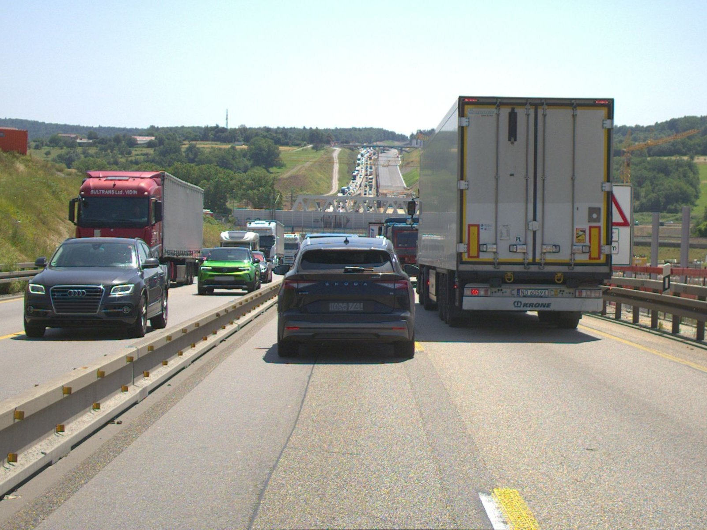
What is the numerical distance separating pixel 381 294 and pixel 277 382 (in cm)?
299

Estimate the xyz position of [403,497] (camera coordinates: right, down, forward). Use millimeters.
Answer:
(295, 1361, 8899)

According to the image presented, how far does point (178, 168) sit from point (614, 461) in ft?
138

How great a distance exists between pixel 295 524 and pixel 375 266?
1089cm

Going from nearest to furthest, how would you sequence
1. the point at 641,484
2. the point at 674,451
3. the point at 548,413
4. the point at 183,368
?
1. the point at 641,484
2. the point at 674,451
3. the point at 548,413
4. the point at 183,368

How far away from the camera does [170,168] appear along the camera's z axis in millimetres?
51567

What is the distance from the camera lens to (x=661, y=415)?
1353 centimetres

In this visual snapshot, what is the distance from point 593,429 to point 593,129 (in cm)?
1277

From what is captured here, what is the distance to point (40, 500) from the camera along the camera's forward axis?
8810 millimetres

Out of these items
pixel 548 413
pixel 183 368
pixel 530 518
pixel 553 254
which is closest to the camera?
pixel 530 518

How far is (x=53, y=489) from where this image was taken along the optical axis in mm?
9182

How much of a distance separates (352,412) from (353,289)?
551 centimetres

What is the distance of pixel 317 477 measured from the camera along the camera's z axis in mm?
9805

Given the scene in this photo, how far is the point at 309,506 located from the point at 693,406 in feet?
22.4

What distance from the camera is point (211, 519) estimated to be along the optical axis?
8.38 meters

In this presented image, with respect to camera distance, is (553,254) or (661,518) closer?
(661,518)

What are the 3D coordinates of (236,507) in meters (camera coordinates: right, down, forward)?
(-0.68, 1.40, 8.78)

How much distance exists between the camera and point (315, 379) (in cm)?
1676

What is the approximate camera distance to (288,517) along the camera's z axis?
27.3 ft

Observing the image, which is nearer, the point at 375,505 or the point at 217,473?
the point at 375,505

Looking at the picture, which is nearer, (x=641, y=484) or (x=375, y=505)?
(x=375, y=505)

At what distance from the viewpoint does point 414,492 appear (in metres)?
9.02

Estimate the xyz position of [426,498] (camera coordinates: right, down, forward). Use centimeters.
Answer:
(43, 138, 899)
